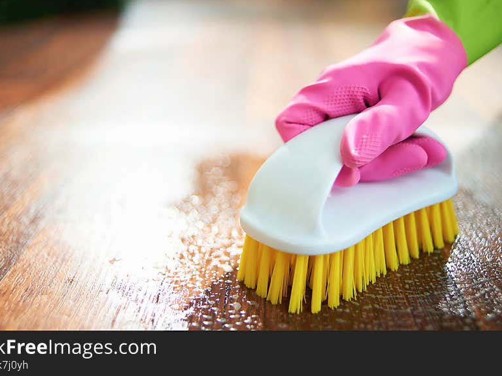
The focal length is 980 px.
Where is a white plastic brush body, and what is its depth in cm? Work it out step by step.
Location: (325, 209)
Endpoints: (241, 209), (456, 180)
Apparent span = sqrt((456 - 241)^2 + (209 - 180)^2) = 217 px
True span: about 13.3 cm
Distance = focal length * true span / apparent span = 980 * 13.3 / 217 = 60.1 cm
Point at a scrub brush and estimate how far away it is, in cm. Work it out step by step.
Location: (336, 221)
Endpoints: (245, 242), (457, 189)
Apparent span = sqrt((457 - 245)^2 + (242 - 189)^2) = 219 px
True span: about 13.7 cm
Distance = focal length * true span / apparent span = 980 * 13.7 / 219 = 61.3 cm
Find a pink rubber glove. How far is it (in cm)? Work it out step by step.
Location: (383, 99)
Endpoints: (286, 141), (454, 34)
Apparent span = sqrt((454 - 286)^2 + (141 - 34)^2) = 199 px
True span: about 12.9 cm
Distance = focal length * true span / apparent span = 980 * 12.9 / 199 = 63.5 cm
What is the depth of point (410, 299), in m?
0.622
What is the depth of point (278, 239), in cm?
58.5
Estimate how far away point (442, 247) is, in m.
0.685
